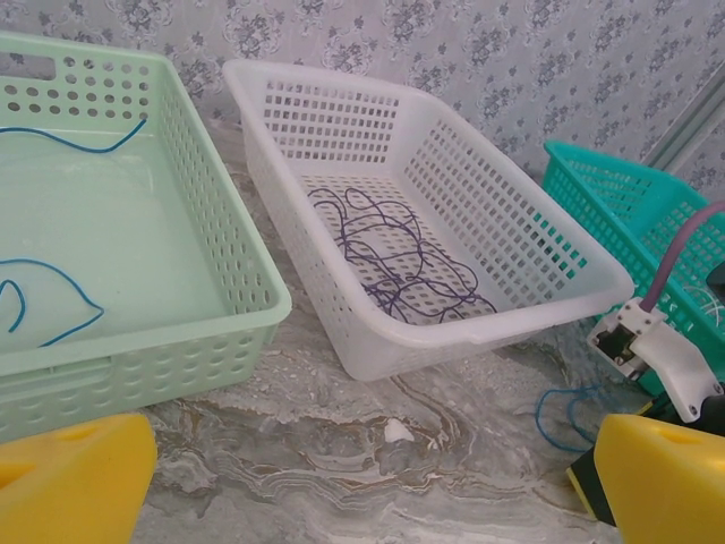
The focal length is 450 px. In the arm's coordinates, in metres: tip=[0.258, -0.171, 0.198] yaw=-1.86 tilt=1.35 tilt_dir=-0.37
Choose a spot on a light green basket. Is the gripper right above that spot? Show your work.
Light green basket: pixel (147, 223)
Where the gripper would land: below the picture
Gap right in the picture ≈ -0.136 m
Gap up in the picture ≈ 0.257 m
Picture right, in the arm's axes = (cos(yaw), sin(yaw)) = (cos(-1.86), sin(-1.86)) = (-0.285, -0.958)
Picture up, in the arm's axes = (-sin(yaw), cos(yaw)) = (0.958, -0.285)
Move = gap right * picture right + gap up * picture up = -0.136 * (-0.285, -0.958) + 0.257 * (0.958, -0.285) = (0.285, 0.057) m
Target = tip + move = (0.258, -0.171) + (0.285, 0.057) = (0.543, -0.114) m
Distance to move = sqrt(0.285^2 + 0.057^2) = 0.291 m
Lined up (within 0.02 m)? 0.291 >= 0.02, so no
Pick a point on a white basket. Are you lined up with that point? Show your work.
White basket: pixel (321, 127)
Where the gripper would land: below the picture
Gap right in the picture ≈ -0.020 m
Gap up in the picture ≈ 0.418 m
Picture right, in the arm's axes = (cos(yaw), sin(yaw)) = (cos(-1.86), sin(-1.86)) = (-0.285, -0.958)
Picture up, in the arm's axes = (-sin(yaw), cos(yaw)) = (0.958, -0.285)
Move = gap right * picture right + gap up * picture up = -0.020 * (-0.285, -0.958) + 0.418 * (0.958, -0.285) = (0.406, -0.100) m
Target = tip + move = (0.258, -0.171) + (0.406, -0.100) = (0.664, -0.271) m
Distance to move = sqrt(0.406^2 + (-0.100)^2) = 0.418 m
Lined up (within 0.02 m)? 0.418 >= 0.02, so no
